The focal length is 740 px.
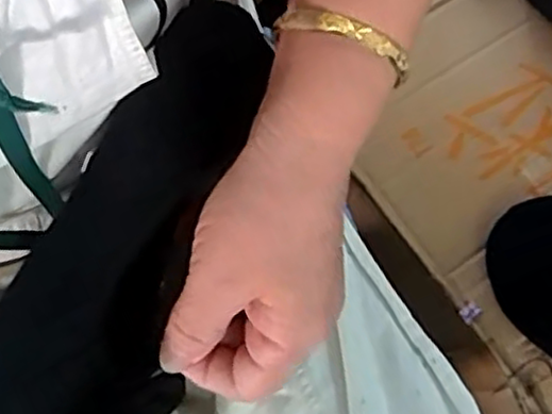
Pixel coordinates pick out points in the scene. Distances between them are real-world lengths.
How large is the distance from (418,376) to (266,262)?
5.40 inches

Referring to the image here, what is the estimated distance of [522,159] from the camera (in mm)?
571

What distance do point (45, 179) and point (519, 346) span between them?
1.241ft

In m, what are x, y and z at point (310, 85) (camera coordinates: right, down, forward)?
(0.013, -0.046, 0.283)

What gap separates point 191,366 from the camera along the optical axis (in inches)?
12.71

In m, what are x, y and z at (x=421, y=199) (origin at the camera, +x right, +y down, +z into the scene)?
(0.110, -0.006, 0.572)

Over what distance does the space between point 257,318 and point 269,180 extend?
0.190 ft

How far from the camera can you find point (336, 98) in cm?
28.1

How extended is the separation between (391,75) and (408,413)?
0.169m

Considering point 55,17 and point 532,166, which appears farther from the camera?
point 532,166

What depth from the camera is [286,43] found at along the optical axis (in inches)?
12.17

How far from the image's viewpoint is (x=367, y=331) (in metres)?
0.383

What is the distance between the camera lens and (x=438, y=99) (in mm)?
591

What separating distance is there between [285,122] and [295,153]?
13 millimetres

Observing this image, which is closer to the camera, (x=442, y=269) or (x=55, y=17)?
(x=55, y=17)

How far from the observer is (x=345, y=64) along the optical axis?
28.2 cm

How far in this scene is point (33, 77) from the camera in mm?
235

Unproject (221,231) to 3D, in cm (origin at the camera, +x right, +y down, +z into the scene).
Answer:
(-2.1, 0.9, 28.6)

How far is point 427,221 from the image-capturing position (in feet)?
1.868

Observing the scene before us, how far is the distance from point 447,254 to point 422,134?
0.309 ft
